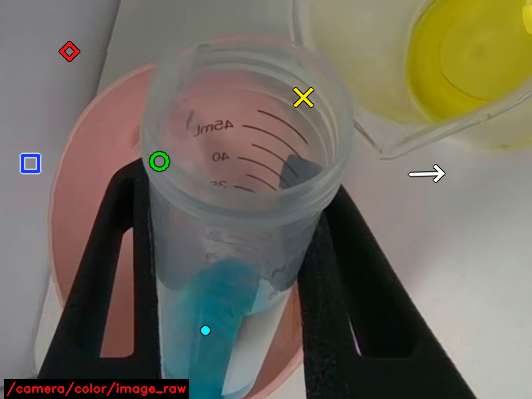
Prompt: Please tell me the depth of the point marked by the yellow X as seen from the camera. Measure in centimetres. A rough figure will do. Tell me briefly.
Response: 11 cm.

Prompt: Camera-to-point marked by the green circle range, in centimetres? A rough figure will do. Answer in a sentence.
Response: I'd estimate 10 cm.

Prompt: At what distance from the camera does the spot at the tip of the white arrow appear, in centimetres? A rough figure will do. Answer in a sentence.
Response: The depth is 27 cm.

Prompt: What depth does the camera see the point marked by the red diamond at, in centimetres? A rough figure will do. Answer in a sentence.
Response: That's 33 cm.

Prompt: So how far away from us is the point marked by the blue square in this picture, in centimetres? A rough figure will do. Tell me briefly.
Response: Somewhere near 34 cm.

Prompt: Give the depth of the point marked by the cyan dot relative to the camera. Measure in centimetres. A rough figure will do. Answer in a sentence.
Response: I'd say 12 cm.

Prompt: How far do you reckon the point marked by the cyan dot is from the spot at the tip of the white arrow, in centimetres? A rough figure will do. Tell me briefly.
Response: 18 cm

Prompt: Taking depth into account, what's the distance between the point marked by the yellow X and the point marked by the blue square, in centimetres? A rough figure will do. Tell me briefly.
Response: approx 27 cm

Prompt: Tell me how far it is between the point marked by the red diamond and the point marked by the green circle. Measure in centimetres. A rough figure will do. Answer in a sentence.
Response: That's roughly 27 cm.

